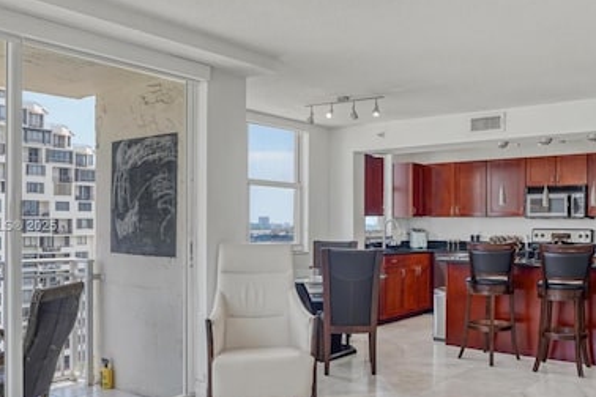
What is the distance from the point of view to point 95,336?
442 centimetres

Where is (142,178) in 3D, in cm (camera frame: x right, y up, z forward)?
(-112, 14, 441)

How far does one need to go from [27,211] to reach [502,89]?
388 cm

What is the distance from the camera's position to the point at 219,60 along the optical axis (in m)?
4.17

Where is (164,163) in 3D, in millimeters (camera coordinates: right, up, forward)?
(-963, 254, 4402)

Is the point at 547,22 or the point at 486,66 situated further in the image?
the point at 486,66

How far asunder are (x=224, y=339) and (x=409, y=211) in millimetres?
4678

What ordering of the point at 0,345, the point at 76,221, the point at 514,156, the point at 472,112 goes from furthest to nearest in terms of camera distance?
the point at 514,156 → the point at 472,112 → the point at 76,221 → the point at 0,345

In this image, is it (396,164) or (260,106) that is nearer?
(260,106)

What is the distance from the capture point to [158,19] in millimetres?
3661

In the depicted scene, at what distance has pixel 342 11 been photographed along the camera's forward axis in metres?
3.41

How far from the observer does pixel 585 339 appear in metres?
4.71

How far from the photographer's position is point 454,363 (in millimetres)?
5031

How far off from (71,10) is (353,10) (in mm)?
1531

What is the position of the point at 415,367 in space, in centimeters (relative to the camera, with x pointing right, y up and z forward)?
(103, -148, 490)

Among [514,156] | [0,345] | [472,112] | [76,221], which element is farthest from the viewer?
[514,156]

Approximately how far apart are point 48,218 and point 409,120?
4.21m

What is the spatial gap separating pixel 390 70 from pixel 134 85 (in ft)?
6.35

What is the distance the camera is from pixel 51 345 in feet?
12.3

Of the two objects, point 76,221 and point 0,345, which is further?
point 76,221

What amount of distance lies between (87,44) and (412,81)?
101 inches

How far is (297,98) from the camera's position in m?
5.78

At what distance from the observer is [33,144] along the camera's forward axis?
3663mm
